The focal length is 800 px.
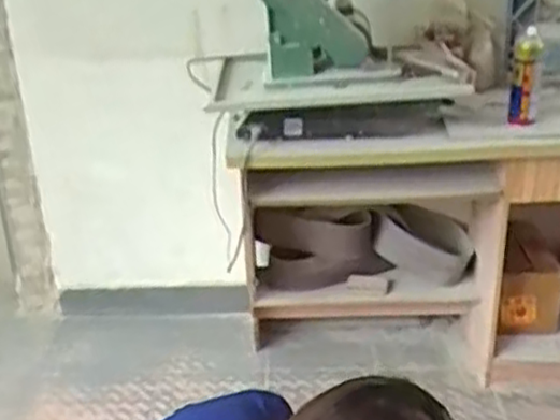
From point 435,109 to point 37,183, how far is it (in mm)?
1262

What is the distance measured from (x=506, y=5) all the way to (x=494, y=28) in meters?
0.065

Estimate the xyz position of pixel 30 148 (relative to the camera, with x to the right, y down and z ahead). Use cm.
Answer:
(-77.7, -19.1, 248.0)

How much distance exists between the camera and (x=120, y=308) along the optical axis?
8.389 ft

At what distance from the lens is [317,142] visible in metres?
1.946

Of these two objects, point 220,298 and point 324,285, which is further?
point 220,298

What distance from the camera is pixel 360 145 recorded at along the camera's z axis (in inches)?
78.87

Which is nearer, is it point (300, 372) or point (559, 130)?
point (559, 130)

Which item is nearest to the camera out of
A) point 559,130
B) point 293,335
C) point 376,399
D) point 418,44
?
point 376,399

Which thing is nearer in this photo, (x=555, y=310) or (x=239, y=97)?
(x=239, y=97)

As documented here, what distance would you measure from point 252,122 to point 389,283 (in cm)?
68.7

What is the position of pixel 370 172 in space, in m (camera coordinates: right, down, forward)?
(0.225, -0.094, 2.028)

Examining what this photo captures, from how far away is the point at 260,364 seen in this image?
7.837ft

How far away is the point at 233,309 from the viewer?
8.419ft

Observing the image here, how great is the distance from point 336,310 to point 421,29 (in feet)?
2.774

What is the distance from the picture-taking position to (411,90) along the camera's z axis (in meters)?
1.908

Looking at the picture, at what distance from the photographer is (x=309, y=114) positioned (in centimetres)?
191.2

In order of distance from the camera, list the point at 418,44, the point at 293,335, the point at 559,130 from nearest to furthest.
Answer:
the point at 559,130, the point at 418,44, the point at 293,335

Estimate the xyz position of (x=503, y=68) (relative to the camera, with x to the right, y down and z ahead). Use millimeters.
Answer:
(624, -396, 2289)

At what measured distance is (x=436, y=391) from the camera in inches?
87.61

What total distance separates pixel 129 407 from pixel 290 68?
40.43 inches

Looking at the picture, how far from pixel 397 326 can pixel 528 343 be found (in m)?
0.388

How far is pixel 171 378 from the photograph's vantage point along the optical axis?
7.553ft
